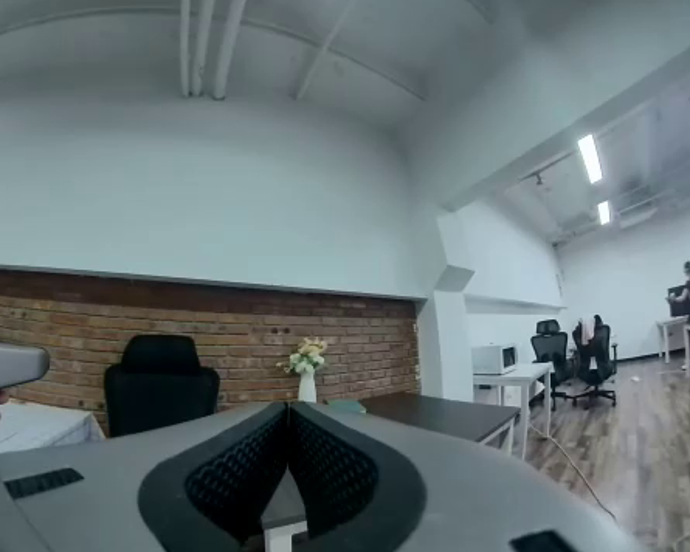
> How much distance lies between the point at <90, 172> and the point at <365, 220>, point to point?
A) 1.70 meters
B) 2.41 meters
A
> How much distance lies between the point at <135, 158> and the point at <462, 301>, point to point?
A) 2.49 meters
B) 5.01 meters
A
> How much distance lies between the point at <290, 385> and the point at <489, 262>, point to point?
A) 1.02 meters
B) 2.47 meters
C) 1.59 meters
B
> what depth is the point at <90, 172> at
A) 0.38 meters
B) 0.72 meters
B
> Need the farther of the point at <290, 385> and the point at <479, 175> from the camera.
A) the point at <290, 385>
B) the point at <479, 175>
B
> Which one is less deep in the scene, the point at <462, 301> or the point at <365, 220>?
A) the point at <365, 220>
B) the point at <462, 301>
A
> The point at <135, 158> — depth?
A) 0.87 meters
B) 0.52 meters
A
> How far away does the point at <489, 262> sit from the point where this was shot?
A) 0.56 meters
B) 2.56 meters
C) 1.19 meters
B
